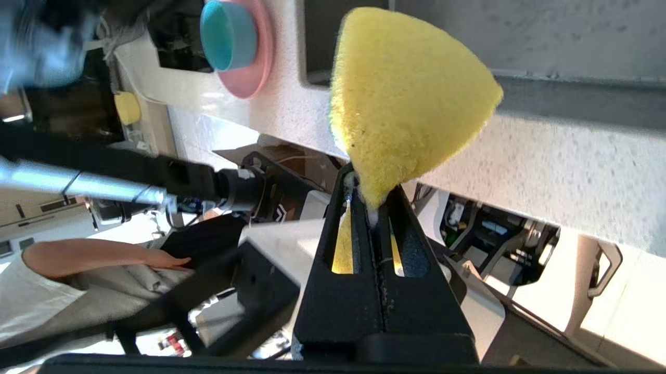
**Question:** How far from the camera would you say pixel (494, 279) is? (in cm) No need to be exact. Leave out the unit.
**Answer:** 119

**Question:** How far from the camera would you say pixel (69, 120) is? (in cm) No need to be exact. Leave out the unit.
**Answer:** 117

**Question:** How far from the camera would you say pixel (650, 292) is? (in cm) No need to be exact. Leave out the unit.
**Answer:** 102

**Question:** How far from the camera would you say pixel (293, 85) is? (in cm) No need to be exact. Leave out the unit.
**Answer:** 55

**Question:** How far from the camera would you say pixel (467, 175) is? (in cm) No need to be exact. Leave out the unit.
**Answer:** 38

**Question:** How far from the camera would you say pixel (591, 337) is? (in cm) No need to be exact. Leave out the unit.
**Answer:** 114

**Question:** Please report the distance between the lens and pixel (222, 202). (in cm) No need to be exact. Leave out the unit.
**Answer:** 65

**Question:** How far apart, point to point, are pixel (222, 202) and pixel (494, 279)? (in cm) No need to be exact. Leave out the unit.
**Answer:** 100

